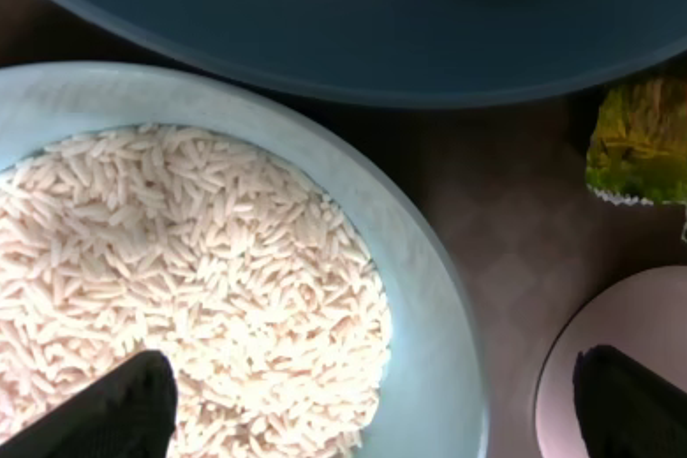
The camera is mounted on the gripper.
Is rightward gripper motion going to take it away from the rice?
[A] No [B] Yes
[B] Yes
Would the gripper fingertips overshoot the rice given a forward move of 5 cm?
[A] Yes [B] No
[A] Yes
